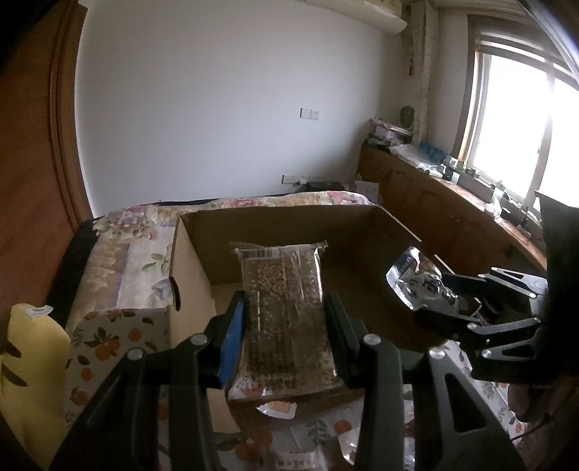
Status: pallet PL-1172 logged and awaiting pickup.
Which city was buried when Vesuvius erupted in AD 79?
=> Pompeii was buried by the eruption of Vesuvius in AD 79.
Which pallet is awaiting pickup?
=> Pallet PL-1172 is awaiting pickup.
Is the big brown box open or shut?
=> The big brown box is open.
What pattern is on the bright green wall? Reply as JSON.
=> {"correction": "The wall is not bright green; it is plain pale grey or white.", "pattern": "none"}
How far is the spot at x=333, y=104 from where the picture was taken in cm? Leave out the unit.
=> 163.6
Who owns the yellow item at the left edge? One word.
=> Unknown
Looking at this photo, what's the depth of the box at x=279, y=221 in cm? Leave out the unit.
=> 30.0
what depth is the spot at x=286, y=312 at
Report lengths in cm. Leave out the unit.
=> 10.9
